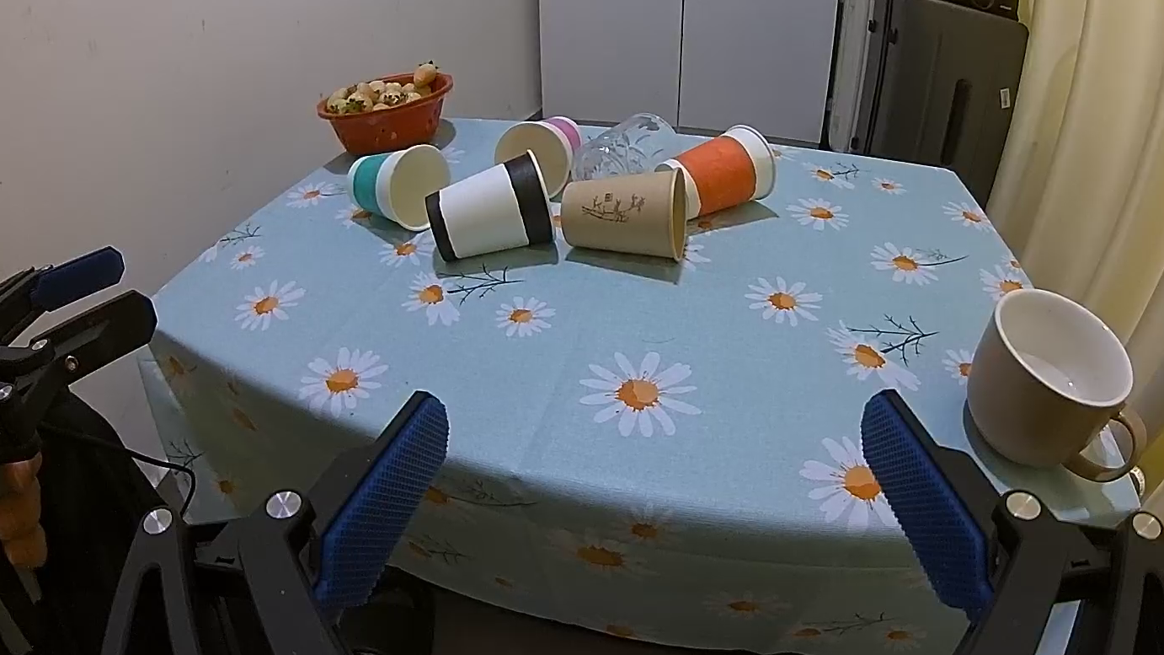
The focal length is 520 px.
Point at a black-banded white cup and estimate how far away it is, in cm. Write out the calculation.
Location: (489, 217)
Edge pixels: (480, 173), (500, 251)
Apparent size = √((500 − 480)² + (251 − 173)²) = 81 px
Real size ≈ 6.2 cm
Distance from the camera = focal length × real size ÷ apparent size = 520 × 6.2 ÷ 81 = 39.8 cm
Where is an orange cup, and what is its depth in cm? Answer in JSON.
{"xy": [725, 179], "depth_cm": 43.8}
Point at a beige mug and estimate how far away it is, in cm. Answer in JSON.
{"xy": [1049, 391], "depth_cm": 18.9}
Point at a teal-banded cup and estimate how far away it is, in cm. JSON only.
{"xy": [398, 185], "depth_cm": 40.0}
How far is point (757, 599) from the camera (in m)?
0.255
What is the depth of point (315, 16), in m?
0.747
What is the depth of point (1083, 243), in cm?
80.7
